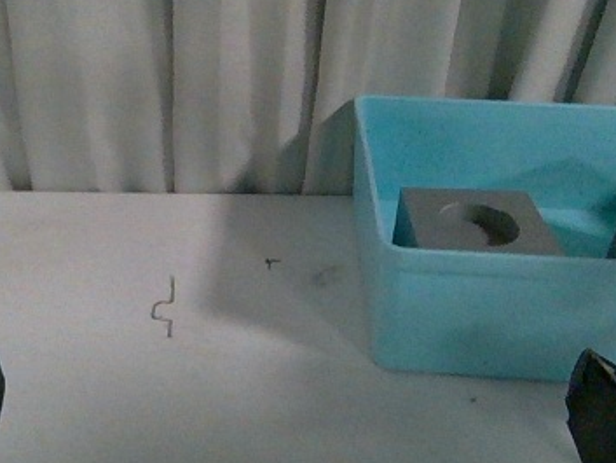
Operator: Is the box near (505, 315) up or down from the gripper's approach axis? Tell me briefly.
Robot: You'd move down.
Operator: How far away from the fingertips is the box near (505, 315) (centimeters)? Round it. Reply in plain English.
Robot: Straight-line range from the fingertips to the box near (505, 315): 36 centimeters.
